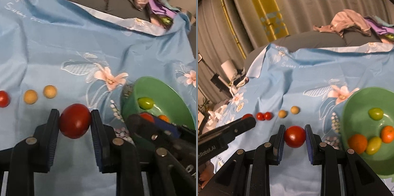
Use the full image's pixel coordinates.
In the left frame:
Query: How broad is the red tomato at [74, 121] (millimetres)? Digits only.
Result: 25
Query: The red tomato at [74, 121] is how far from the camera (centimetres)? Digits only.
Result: 10.9
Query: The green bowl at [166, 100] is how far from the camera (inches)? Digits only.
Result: 13.6
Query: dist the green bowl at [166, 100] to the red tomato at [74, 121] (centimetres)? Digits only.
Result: 34.9
